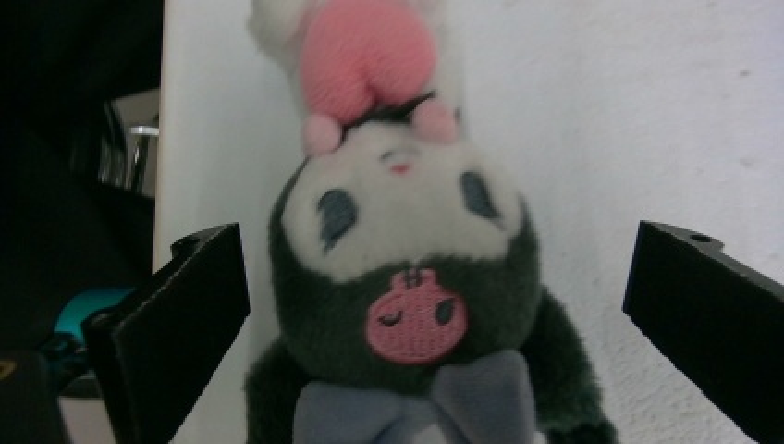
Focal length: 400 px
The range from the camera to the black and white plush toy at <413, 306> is 2.9 inches.
